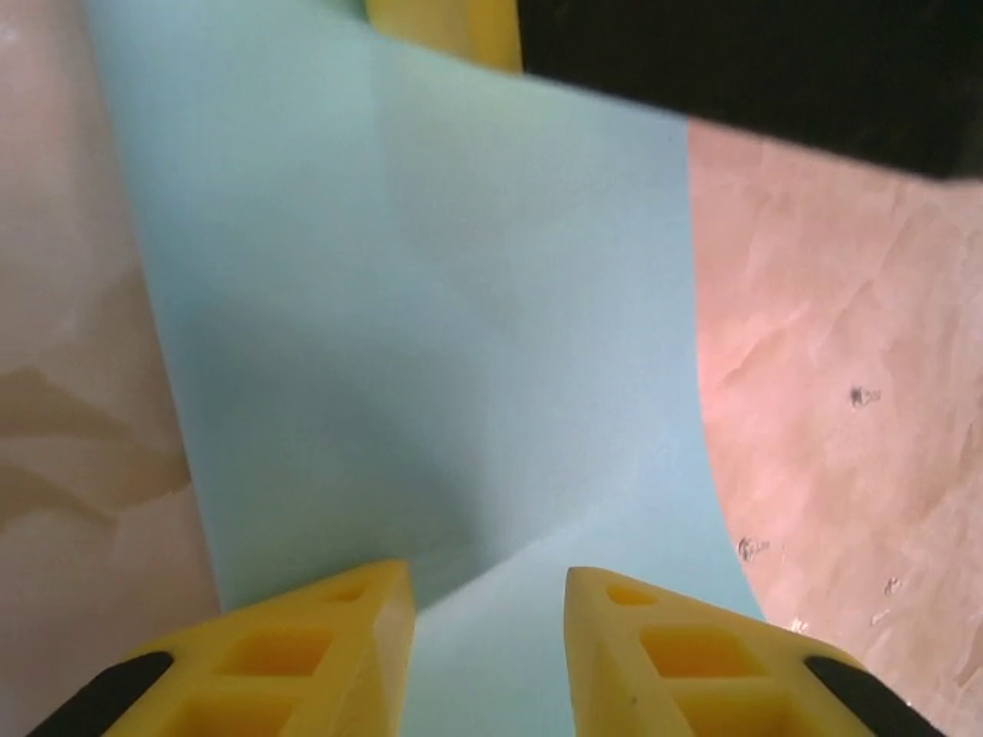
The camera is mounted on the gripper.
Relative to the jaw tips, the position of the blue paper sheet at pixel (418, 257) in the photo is higher.
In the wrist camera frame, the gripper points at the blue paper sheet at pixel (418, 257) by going up.
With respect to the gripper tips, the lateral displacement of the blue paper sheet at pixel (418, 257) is 1.0 cm to the left.
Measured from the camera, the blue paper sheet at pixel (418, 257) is 8.6 cm away.
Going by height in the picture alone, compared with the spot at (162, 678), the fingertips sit higher.
